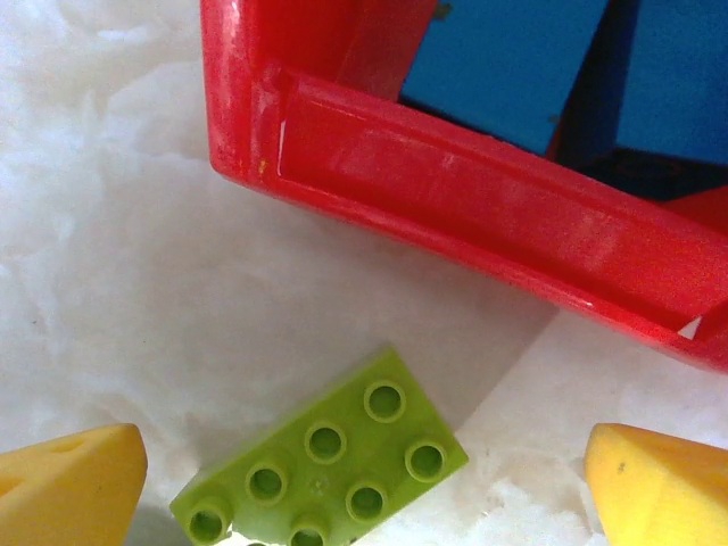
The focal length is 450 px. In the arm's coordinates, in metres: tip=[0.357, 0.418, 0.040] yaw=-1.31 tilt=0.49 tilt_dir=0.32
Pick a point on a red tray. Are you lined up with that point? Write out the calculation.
Red tray: at (478, 199)
Where the gripper would land: (367, 435)
Gap right in the image ≈ 0.021 m
Gap up in the image ≈ 0.049 m
Image right, in the arm's axes = (cos(yaw), sin(yaw)) = (cos(-1.31), sin(-1.31)) = (0.258, -0.966)
Image up, in the arm's axes = (-sin(yaw), cos(yaw)) = (0.966, 0.258)
Move = gap right × image right + gap up × image up = 0.021 × (0.258, -0.966) + 0.049 × (0.966, 0.258) = (0.053, -0.008) m
Target = tip + move = (0.357, 0.418) + (0.053, -0.008) = (0.410, 0.410) m
Length of the move = √(0.053² + (-0.008)²) = 0.054 m
Lined up (within 0.02 m)? 0.054 ≥ 0.02, so no
